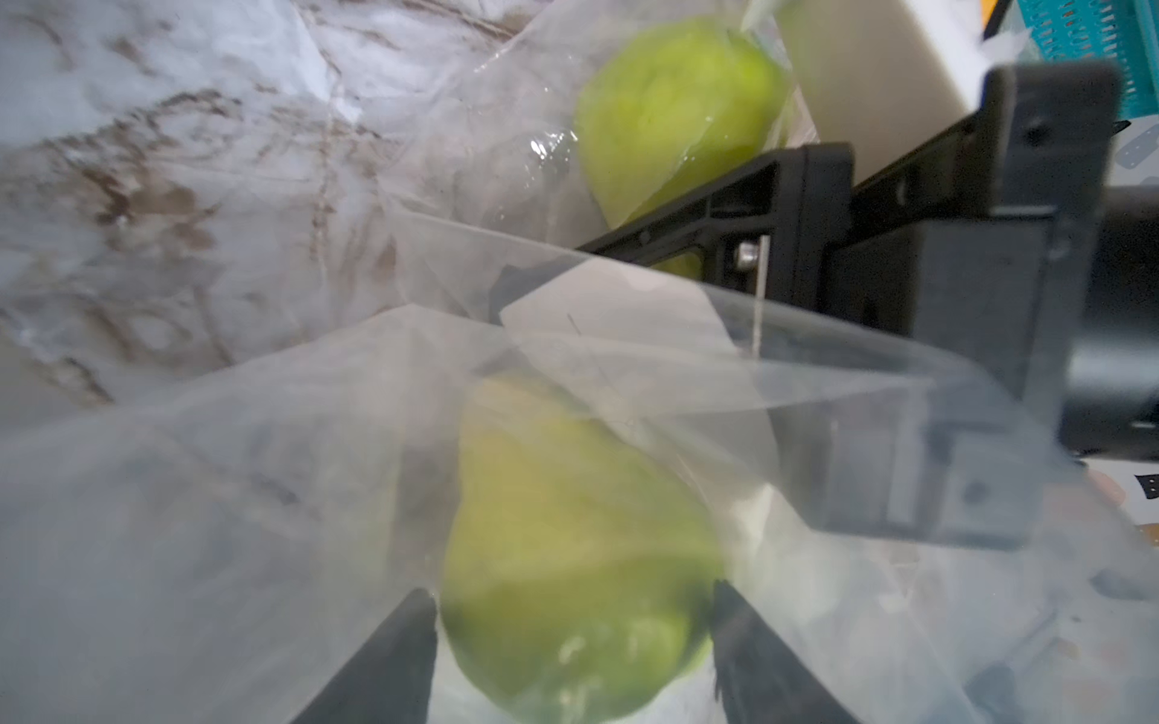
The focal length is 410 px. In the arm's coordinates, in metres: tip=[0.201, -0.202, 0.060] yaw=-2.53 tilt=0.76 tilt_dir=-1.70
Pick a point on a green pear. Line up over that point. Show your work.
Green pear: at (690, 101)
Going straight down, the gripper lands at: (492, 545)
Offset right in the picture ≈ 0.029 m
Offset up in the picture ≈ 0.119 m
Picture right, in the arm's axes = (cos(yaw), sin(yaw)) = (cos(-2.53), sin(-2.53)) = (-0.819, -0.574)
Picture up, in the arm's axes = (-sin(yaw), cos(yaw)) = (0.574, -0.819)
Move = offset right × picture right + offset up × picture up = 0.029 × (-0.819, -0.574) + 0.119 × (0.574, -0.819) = (0.045, -0.114) m
Target = tip + move = (0.201, -0.202) + (0.045, -0.114) = (0.246, -0.316) m
Distance to move = √(0.045² + (-0.114)²) = 0.123 m
Already lined up (within 0.02 m)? 0.123 ≥ 0.02, so no
